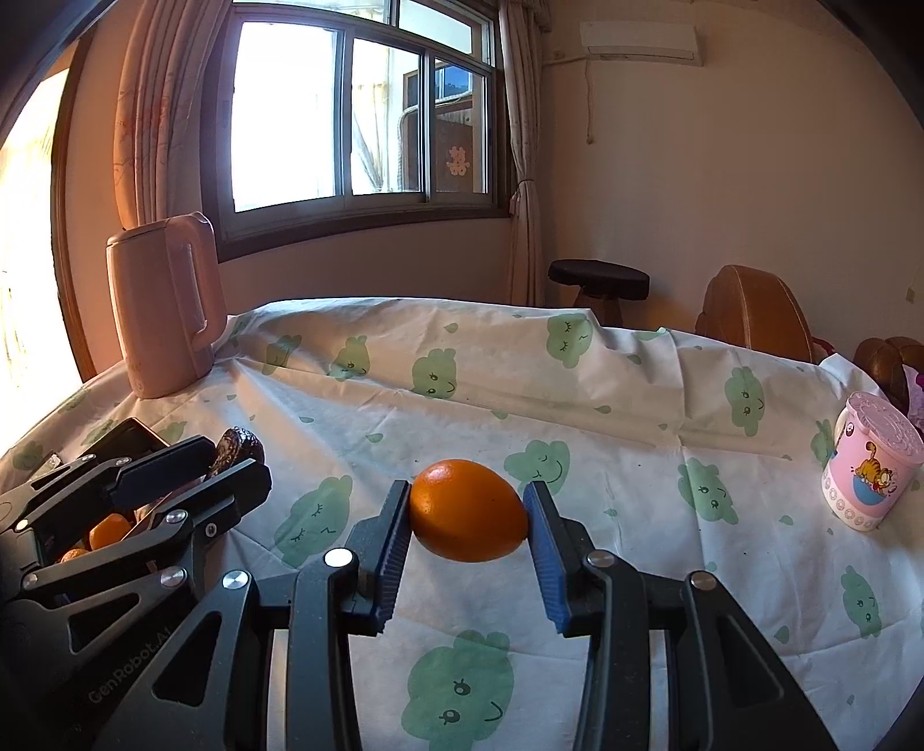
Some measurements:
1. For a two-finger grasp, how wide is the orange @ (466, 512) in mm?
36mm
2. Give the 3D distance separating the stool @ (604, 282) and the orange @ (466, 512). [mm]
1890mm
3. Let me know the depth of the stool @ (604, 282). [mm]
1715mm
